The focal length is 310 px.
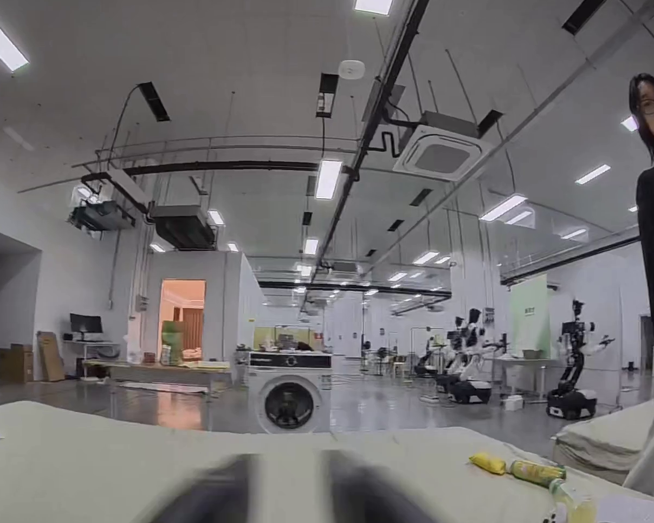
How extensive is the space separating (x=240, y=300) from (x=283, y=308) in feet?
5.446

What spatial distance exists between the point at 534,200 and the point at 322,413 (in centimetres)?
927.0

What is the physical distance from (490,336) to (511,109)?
5.048 metres

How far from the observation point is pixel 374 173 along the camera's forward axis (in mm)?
8011

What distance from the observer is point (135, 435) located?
77.5 cm

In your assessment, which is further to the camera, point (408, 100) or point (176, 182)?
point (176, 182)

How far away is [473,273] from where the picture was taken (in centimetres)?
712.6

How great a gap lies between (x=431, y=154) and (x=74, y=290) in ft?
21.867

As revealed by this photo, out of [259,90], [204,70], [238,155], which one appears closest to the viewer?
[204,70]

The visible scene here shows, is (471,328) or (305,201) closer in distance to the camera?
(471,328)

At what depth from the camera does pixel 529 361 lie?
4.166m

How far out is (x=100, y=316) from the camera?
5.523 meters

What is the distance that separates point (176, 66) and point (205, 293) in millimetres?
4911

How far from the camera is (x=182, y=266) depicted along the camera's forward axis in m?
6.914

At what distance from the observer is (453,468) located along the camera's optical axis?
66.8 cm

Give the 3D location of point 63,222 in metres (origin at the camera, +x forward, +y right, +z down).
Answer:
(4.525, -5.015, -1.050)

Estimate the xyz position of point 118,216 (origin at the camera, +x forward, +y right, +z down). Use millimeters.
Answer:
(5435, -4244, -1133)

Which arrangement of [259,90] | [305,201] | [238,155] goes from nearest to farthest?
[259,90] < [238,155] < [305,201]

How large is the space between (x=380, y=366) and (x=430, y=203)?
200.83 inches

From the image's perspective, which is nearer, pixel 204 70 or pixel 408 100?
pixel 204 70

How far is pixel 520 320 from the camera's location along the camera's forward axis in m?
5.011

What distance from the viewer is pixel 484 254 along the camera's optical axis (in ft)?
23.886

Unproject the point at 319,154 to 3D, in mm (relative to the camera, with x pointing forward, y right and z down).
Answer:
(6933, -125, -2484)
